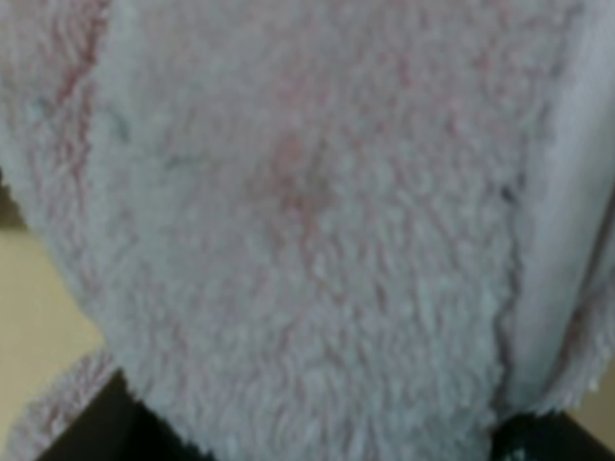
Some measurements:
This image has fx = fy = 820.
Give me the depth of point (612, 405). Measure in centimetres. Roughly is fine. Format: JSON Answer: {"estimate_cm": 30}
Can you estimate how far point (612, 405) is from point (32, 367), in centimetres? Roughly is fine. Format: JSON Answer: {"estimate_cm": 20}
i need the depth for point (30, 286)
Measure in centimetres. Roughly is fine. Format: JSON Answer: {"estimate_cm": 28}
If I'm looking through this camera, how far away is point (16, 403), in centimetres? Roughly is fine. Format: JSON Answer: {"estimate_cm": 28}
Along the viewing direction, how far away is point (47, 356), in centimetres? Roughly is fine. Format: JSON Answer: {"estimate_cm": 28}
